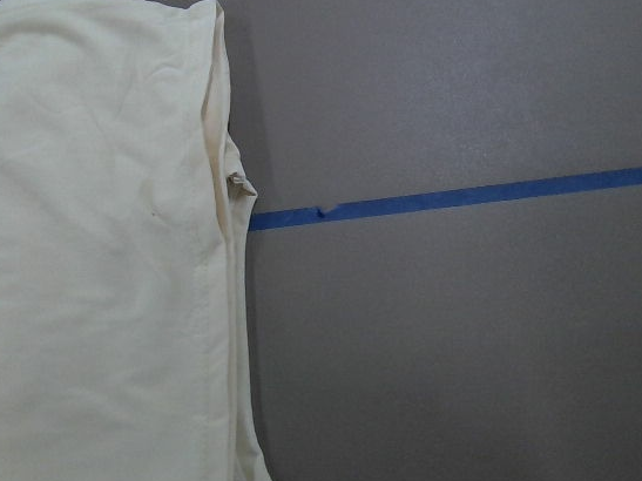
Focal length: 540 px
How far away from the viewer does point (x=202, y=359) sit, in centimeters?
28.1 centimeters

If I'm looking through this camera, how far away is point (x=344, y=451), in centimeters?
25.9 centimeters

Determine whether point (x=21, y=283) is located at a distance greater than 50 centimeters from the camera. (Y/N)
N

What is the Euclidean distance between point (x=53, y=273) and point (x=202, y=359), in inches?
3.9 inches

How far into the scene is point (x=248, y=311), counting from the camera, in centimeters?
28.9 centimeters

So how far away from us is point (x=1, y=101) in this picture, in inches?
13.6 inches

